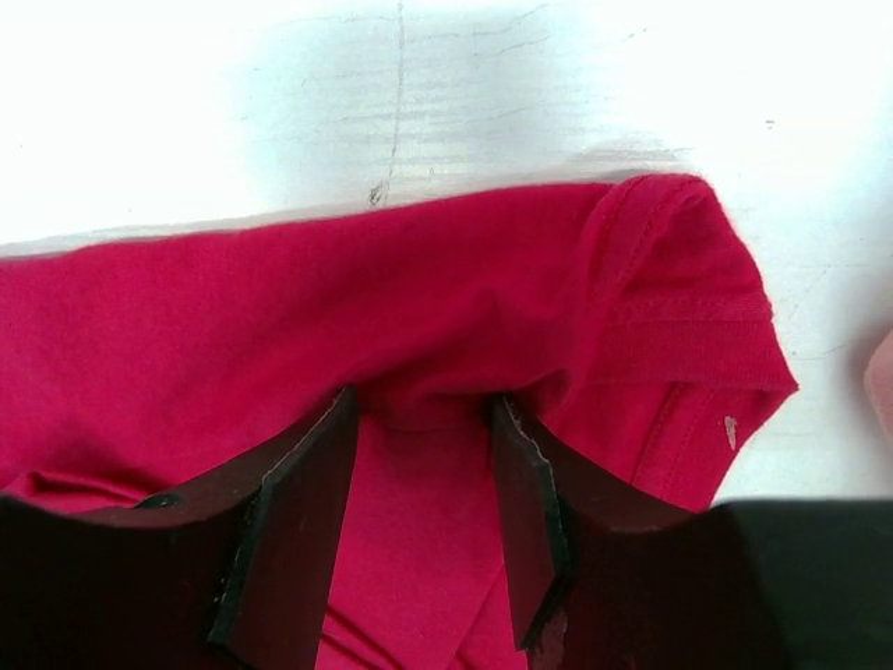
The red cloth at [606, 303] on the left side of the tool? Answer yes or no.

No.

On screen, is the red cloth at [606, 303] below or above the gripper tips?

Above.

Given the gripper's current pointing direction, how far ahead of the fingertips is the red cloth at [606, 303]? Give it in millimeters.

7

